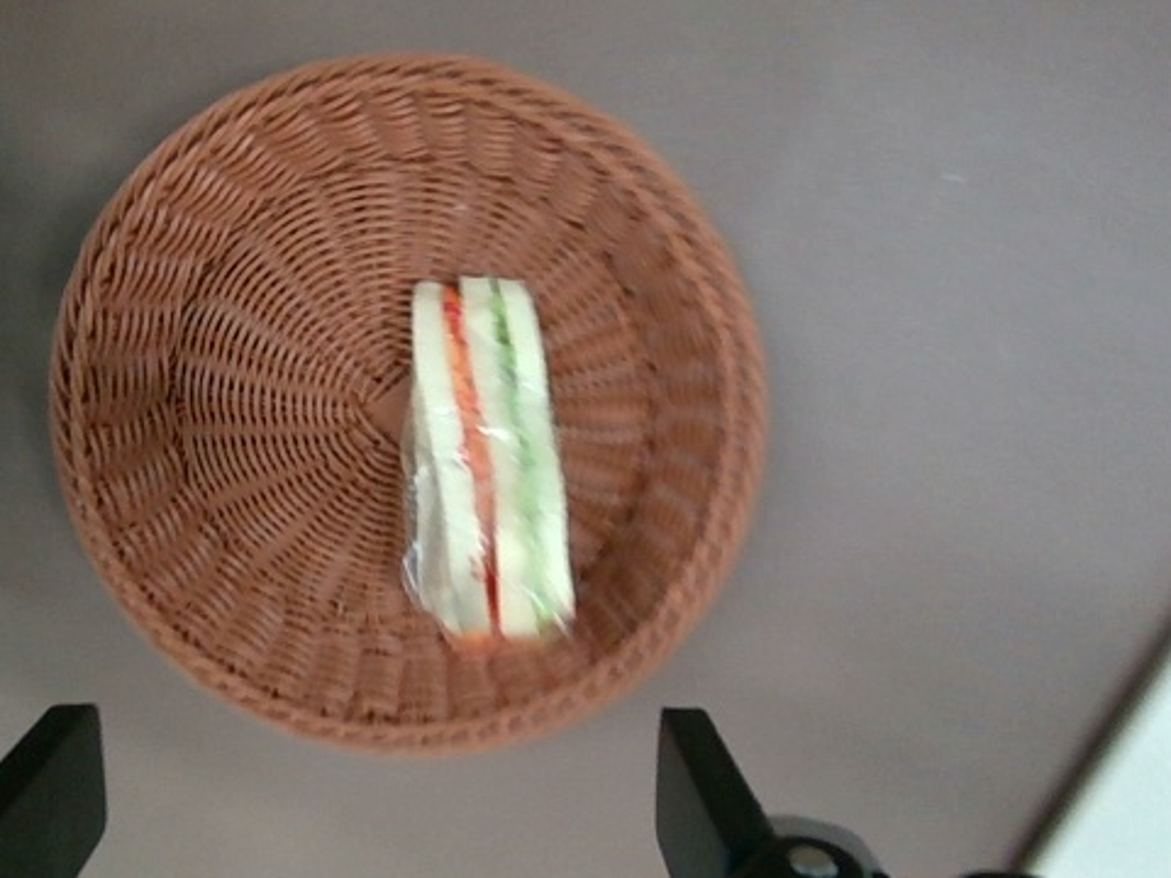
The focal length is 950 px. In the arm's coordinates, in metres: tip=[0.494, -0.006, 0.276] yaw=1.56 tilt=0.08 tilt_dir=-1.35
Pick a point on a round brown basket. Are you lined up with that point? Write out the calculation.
Round brown basket: at (218, 430)
Going straight down, the gripper lands at: (459, 469)
Error right in the image ~ -0.116 m
Error up in the image ~ -0.003 m
Image right, in the arm's axes = (cos(yaw), sin(yaw)) = (cos(1.56), sin(1.56)) = (0.011, 1.000)
Image up, in the arm's axes = (-sin(yaw), cos(yaw)) = (-1.000, 0.011)
Move = error right * image right + error up * image up = -0.116 * (0.011, 1.000) + (-0.003) * (-1.000, 0.011) = (0.002, -0.116) m
Target = tip + move = (0.494, -0.006) + (0.002, -0.116) = (0.496, -0.122) m
Distance to move = sqrt(0.002**2 + (-0.116)**2) = 0.116 m
Lined up (within 0.02 m)? 0.116 >= 0.02, so no
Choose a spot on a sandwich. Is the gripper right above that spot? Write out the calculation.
Sandwich: at (491, 459)
Going straight down, the gripper lands at: (459, 469)
Error right in the image ~ 0.011 m
Error up in the image ~ 0.002 m
Image right, in the arm's axes = (cos(yaw), sin(yaw)) = (cos(1.56), sin(1.56)) = (0.011, 1.000)
Image up, in the arm's axes = (-sin(yaw), cos(yaw)) = (-1.000, 0.011)
Move = error right * image right + error up * image up = 0.011 * (0.011, 1.000) + 0.002 * (-1.000, 0.011) = (-0.002, 0.011) m
Target = tip + move = (0.494, -0.006) + (-0.002, 0.011) = (0.492, 0.005) m
Distance to move = sqrt((-0.002)**2 + 0.011**2) = 0.011 m
Lined up (within 0.02 m)? 0.011 < 0.02, so yes
